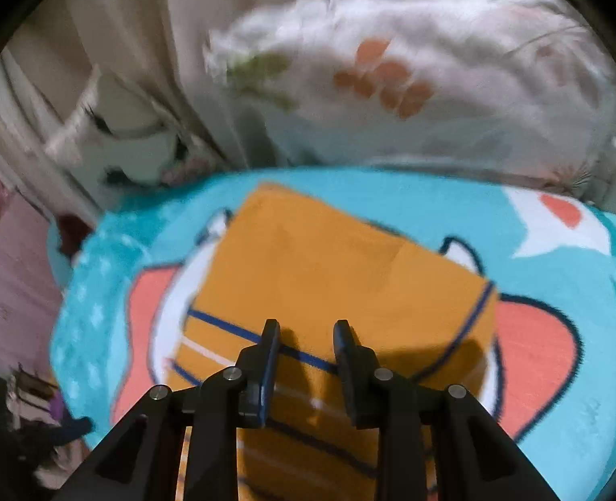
The difference in camera distance, the surface at (328, 283) minus the surface at (282, 433), is 56 mm.
The difference in camera distance, the surface at (193, 341) minus the surface at (294, 406), is 38 mm.
The difference in camera distance, the surface at (301, 292) minus the surface at (437, 324), is 38 mm.
